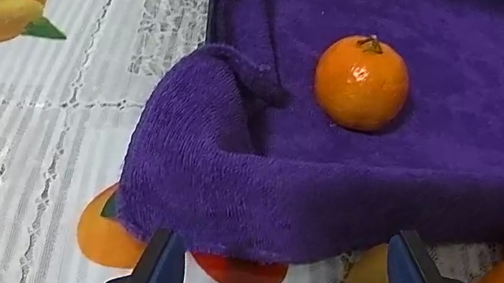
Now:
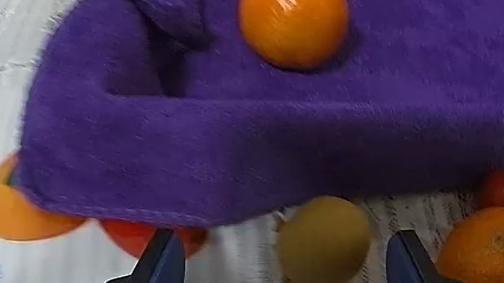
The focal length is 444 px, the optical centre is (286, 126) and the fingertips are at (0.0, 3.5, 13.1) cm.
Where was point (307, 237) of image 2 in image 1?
[369, 275]
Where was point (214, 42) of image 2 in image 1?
[288, 99]
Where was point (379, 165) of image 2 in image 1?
[428, 219]
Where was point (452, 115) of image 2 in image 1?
[489, 179]
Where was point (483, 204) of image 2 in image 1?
out of view
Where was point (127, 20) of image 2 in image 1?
[225, 81]
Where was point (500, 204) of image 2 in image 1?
out of view
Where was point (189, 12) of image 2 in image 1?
[271, 73]
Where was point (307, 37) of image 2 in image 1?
[375, 106]
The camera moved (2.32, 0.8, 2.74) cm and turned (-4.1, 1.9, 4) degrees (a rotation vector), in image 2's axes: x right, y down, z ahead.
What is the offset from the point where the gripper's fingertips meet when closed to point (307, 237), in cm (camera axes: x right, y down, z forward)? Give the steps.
In image 1: (369, 275)
Lens distortion: too large to triangulate
Depth ≈ 12.0 cm
Right of the camera = (x - centre x) · depth / focal length = (307 - 286) · 12.0 / 444 = 0.6 cm
Down from the camera = (y - centre y) · depth / focal length = (237 - 126) · 12.0 / 444 = 3.0 cm
From the fingertips = (right, down, depth) - fingertips = (0.6, 3.0, 12.0) - (0.0, 3.5, 13.1) = (0.6, -0.5, -1.1) cm
Between the fingers? yes
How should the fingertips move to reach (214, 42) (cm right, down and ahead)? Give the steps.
In image 1: (288, 99)
Lens distortion: small
Without the rotation = (288, 99) rotated by (4.1, -1.9, -4) degrees = (270, 67)
Shift in x = 270 - 214 = 56 px
Pixels from centre = 270 - 286 = -16 px
Depth = (focal length · move right - pixels from centre · move ahead) / shift = (444 · 2.32 - (-16) · 2.74) / 56 = (1030.08 - (-43.84)) / 56 = 1073.92 / 56 = 19.2 cm
Right of the camera = (x - centre x) · depth / focal length = (214 - 286) · 19.2 / 444 = -3.1 cm
Down from the camera = (y - centre y) · depth / focal length = (42 - 126) · 19.2 / 444 = -3.6 cm
From the fingertips = (right, down, depth) - fingertips = (-3.1, -3.6, 19.2) - (0.0, 3.5, 13.1) = (-3.1, -7.1, 6.1) cm
Between the fingers? no
